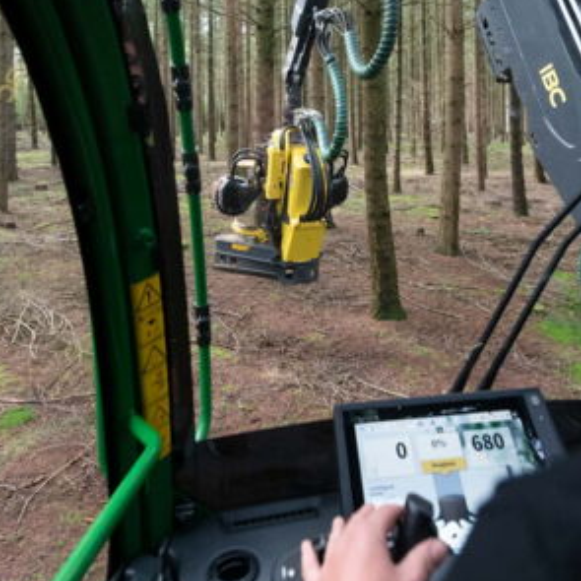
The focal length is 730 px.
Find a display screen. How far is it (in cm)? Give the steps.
Position in the image: (442, 451)
Endpoints: (339, 465), (558, 436)
Size in pixels = √((558 - 339)² + (465 - 436)²) = 221 px
True size ≈ 31.5 cm
Depth = focal length × true size / size in pixels = 730 × 31.5 / 221 = 104.0 cm
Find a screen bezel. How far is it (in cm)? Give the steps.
Position in the image: (438, 406)
Endpoints: (337, 444), (548, 410)
Size in pixels = √((548 - 337)² + (444 - 410)²) = 214 px
True size ≈ 31.0 cm
Depth = focal length × true size / size in pixels = 730 × 31.0 / 214 = 105.7 cm
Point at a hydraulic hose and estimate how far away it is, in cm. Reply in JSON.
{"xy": [528, 260], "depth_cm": 134.9}
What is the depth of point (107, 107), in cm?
103.3
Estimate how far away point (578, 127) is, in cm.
176.5
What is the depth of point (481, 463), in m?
1.043
